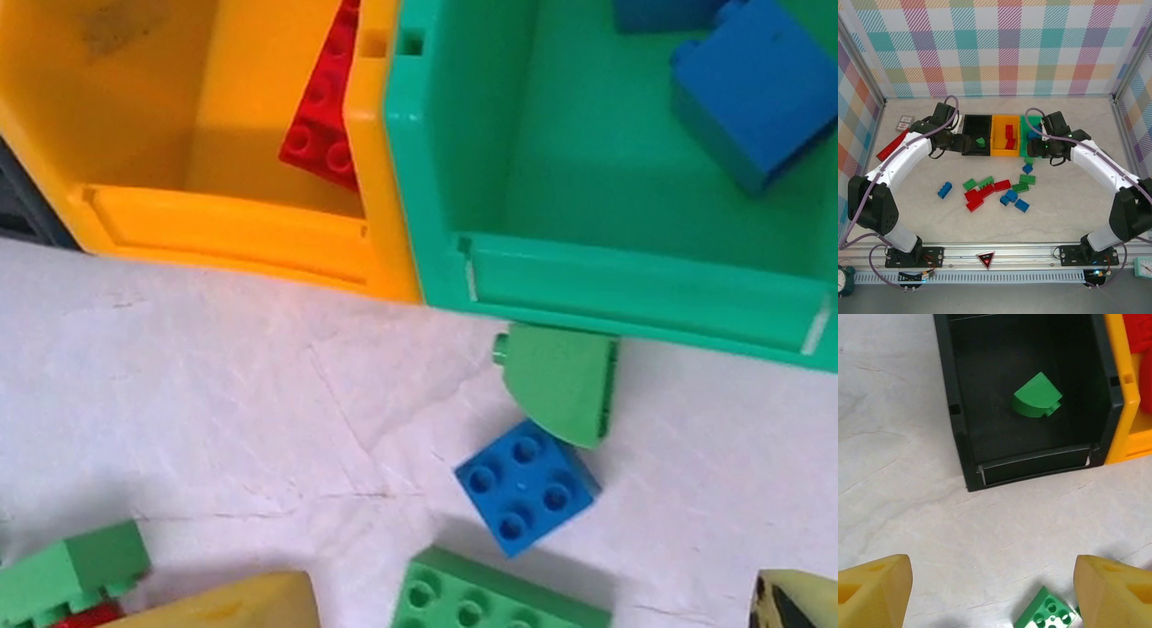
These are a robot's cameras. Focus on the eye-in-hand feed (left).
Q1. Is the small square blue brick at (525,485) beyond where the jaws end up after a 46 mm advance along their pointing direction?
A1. Yes.

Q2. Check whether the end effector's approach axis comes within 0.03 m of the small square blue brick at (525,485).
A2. No.

